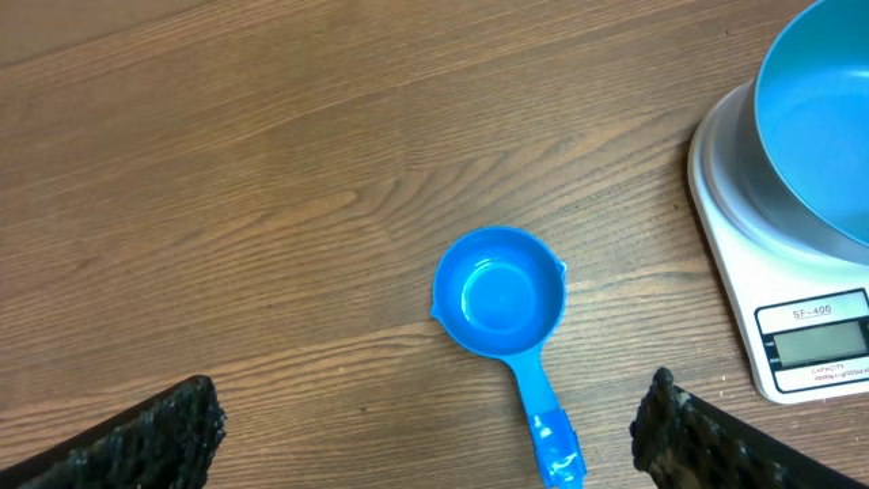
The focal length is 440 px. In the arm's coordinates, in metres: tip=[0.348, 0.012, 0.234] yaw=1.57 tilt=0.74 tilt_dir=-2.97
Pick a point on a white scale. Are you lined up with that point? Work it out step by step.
White scale: pixel (794, 290)
Where the gripper would land, going straight down: (485, 379)
Gap right in the picture ~ 0.204 m
Gap up in the picture ~ 0.057 m
Picture right, in the arm's axes = (cos(yaw), sin(yaw)) = (cos(1.57), sin(1.57)) = (0.001, 1.000)
Picture up, in the arm's axes = (-sin(yaw), cos(yaw)) = (-1.000, 0.001)
Move = gap right * picture right + gap up * picture up = 0.204 * (0.001, 1.000) + 0.057 * (-1.000, 0.001) = (-0.057, 0.204) m
New position = tip + move = (0.348, 0.012) + (-0.057, 0.204) = (0.291, 0.216) m
Distance to move = sqrt((-0.057)**2 + 0.204**2) = 0.212 m
Lined up (within 0.02 m)? 0.212 >= 0.02, so no
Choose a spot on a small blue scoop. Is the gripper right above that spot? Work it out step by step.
Small blue scoop: pixel (498, 299)
Where the gripper would land, going straight down: (485, 379)
Gap right in the picture ~ 0.012 m
Gap up in the picture ~ 0.058 m
Picture right, in the arm's axes = (cos(yaw), sin(yaw)) = (cos(1.57), sin(1.57)) = (0.001, 1.000)
Picture up, in the arm's axes = (-sin(yaw), cos(yaw)) = (-1.000, 0.001)
Move = gap right * picture right + gap up * picture up = 0.012 * (0.001, 1.000) + 0.058 * (-1.000, 0.001) = (-0.058, 0.012) m
New position = tip + move = (0.348, 0.012) + (-0.058, 0.012) = (0.290, 0.024) m
Distance to move = sqrt((-0.058)**2 + 0.012**2) = 0.059 m
Lined up (within 0.02 m)? 0.059 >= 0.02, so no
